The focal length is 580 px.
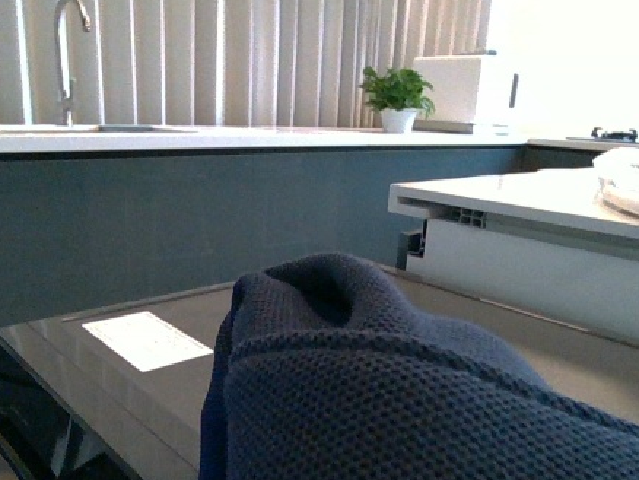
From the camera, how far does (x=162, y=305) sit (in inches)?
24.99

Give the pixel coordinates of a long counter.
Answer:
(194, 142)

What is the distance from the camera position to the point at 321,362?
65 mm

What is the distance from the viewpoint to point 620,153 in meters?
0.865

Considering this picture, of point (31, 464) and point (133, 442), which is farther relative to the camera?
point (31, 464)

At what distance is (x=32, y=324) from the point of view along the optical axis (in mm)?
553

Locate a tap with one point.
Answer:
(63, 56)

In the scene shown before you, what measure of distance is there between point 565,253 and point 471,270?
0.437 feet

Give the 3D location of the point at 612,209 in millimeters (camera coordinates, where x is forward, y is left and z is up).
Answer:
(719, -353, 36)

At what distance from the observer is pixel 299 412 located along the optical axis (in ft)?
0.208

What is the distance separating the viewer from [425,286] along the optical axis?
80.5cm

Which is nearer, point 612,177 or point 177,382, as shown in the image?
point 177,382

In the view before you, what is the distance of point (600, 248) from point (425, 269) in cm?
25.3

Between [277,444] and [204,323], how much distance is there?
1.773ft

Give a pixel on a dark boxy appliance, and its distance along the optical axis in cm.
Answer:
(107,410), 40.9 cm

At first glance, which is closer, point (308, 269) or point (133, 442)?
point (308, 269)

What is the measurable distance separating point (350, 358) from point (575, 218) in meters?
0.684

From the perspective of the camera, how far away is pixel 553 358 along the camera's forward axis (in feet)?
1.864

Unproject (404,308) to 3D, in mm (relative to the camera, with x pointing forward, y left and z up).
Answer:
(78, -11, -9)

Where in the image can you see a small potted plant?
(397, 91)

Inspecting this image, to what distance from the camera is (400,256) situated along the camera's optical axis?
895 millimetres
